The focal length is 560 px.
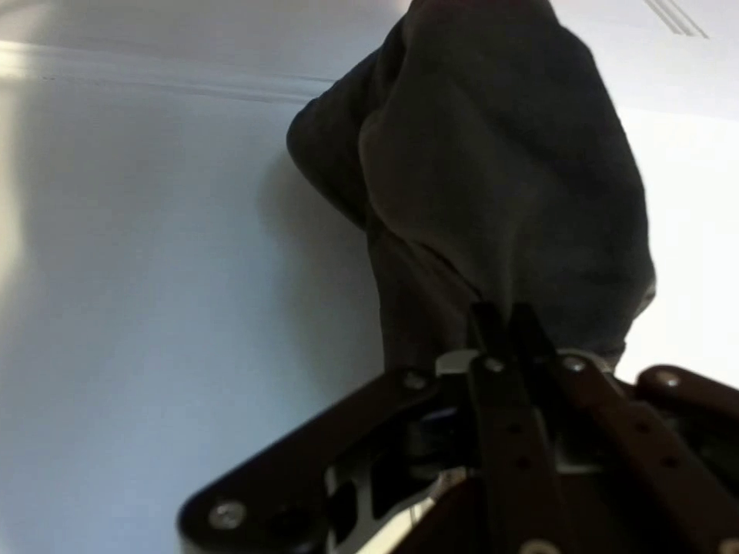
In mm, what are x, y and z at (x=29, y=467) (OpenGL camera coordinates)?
(-134, -75, -230)

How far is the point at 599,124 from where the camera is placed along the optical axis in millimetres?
189

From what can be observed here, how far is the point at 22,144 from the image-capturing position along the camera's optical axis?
1.160ft

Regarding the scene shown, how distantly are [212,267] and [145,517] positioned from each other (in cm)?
13.3

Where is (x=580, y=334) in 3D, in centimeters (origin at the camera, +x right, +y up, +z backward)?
(6.5, -1.8, -17.1)

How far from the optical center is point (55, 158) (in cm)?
35.1

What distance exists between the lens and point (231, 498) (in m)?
0.089

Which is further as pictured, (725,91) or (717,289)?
(725,91)

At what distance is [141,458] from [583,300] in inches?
7.33

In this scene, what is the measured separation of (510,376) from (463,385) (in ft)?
0.035

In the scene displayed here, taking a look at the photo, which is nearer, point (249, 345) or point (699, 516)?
point (699, 516)

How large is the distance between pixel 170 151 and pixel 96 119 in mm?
56

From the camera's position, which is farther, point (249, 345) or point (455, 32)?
point (249, 345)

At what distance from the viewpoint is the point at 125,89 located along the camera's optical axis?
0.404 m

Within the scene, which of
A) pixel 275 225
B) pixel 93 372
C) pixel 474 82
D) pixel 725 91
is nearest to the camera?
pixel 474 82

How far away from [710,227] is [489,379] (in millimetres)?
373

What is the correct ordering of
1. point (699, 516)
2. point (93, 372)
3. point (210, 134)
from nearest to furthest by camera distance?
1. point (699, 516)
2. point (93, 372)
3. point (210, 134)

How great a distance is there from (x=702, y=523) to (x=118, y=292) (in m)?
0.281

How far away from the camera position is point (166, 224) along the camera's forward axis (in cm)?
32.8

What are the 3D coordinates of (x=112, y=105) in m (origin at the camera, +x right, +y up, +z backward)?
(-0.173, 0.116, -0.391)

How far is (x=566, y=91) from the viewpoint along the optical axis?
0.194 meters

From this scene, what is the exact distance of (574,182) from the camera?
0.602 ft

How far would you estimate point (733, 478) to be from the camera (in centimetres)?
10.6
